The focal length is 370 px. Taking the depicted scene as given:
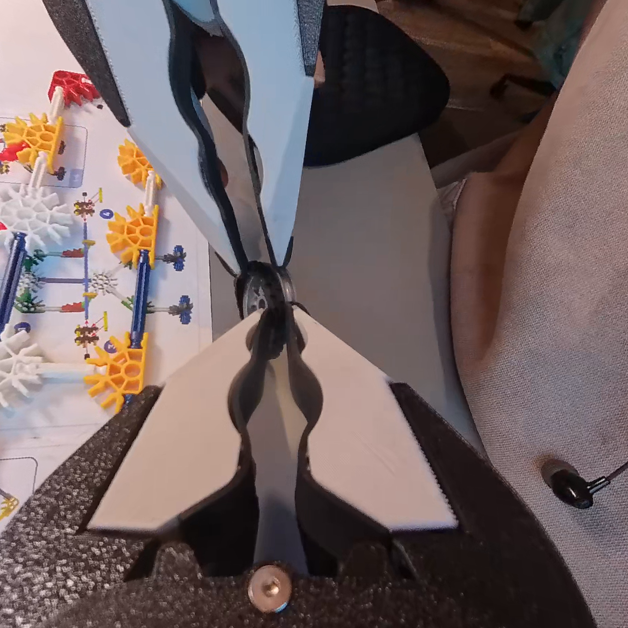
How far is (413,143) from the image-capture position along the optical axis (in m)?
0.298

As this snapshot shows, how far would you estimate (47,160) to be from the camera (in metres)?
0.189

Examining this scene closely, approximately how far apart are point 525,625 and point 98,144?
0.265 meters

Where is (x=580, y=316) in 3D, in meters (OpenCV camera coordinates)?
(0.107, 0.003, 0.164)

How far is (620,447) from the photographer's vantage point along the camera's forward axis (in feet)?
0.498

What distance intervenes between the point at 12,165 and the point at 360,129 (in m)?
0.206

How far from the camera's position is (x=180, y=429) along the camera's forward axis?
0.256ft

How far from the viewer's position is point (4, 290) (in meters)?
0.148

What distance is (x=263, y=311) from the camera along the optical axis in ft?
0.436

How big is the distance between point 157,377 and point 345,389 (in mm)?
102

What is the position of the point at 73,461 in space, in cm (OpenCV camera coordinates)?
(-4.9, 3.0, 6.8)

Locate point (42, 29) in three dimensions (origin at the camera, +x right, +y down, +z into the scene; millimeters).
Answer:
(-178, -181, 247)

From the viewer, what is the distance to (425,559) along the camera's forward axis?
0.188ft

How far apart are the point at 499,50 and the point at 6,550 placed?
257.3cm

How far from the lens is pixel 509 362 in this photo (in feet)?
0.576

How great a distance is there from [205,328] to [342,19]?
0.906ft

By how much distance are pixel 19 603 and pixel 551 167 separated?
0.744 ft

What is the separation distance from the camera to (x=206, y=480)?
67 mm
